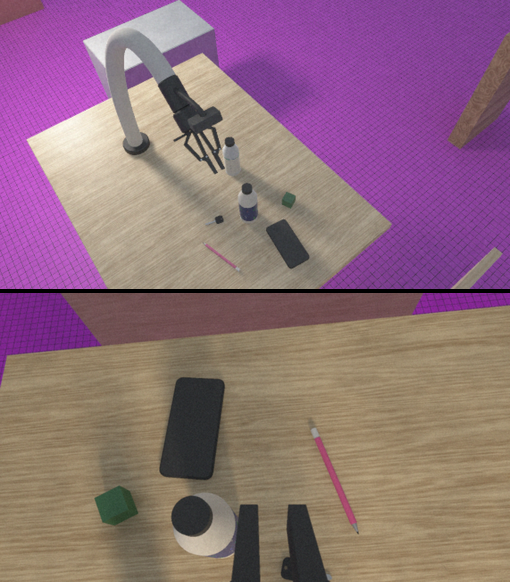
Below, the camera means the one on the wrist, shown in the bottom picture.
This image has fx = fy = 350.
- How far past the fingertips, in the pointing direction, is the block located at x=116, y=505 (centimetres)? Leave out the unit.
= 19.6
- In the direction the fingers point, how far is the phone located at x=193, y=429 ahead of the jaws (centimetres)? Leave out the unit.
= 28.6
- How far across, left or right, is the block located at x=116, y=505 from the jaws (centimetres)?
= left 16.5
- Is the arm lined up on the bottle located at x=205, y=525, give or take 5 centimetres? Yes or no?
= no
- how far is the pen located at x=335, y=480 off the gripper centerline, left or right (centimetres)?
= right 9.2
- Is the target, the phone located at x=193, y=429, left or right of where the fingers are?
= left
